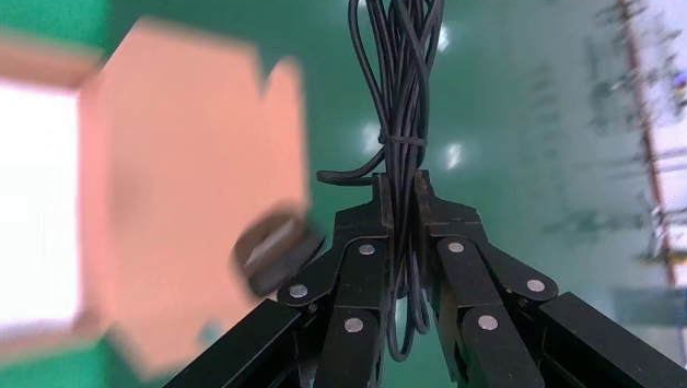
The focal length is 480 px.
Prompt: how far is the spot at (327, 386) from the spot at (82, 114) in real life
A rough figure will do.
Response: About 50 centimeters, straight-line.

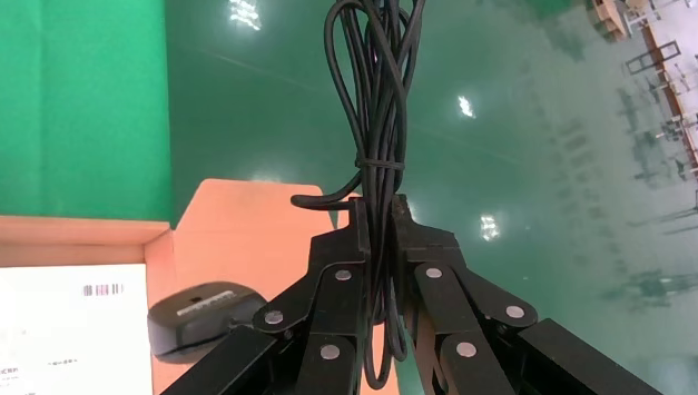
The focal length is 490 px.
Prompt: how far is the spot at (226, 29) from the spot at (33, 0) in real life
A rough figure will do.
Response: About 22 centimeters, straight-line.

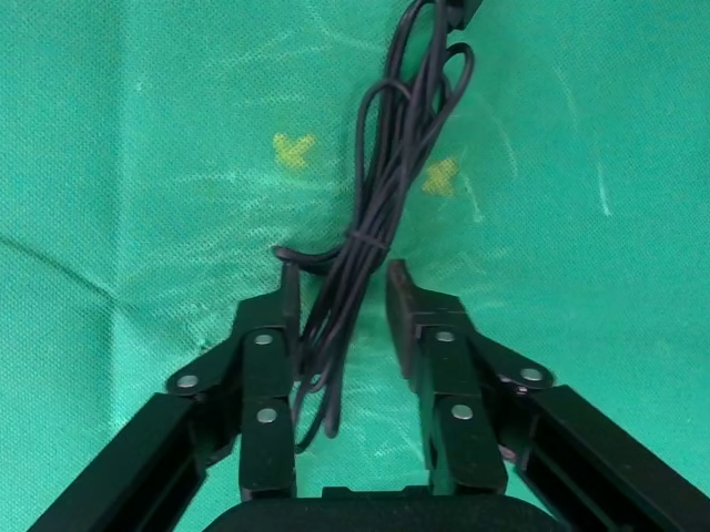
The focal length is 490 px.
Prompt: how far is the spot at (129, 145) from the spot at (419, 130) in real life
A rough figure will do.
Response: About 10 centimeters, straight-line.

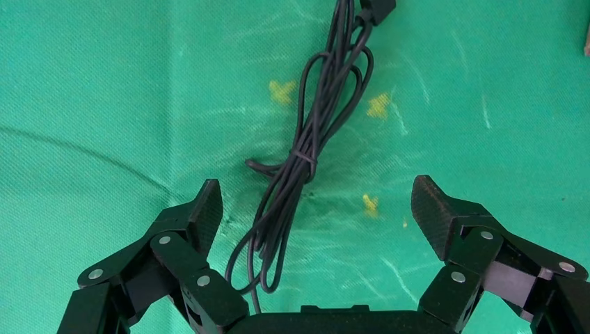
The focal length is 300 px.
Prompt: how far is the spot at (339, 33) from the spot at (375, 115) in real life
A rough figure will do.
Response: About 5 centimeters, straight-line.

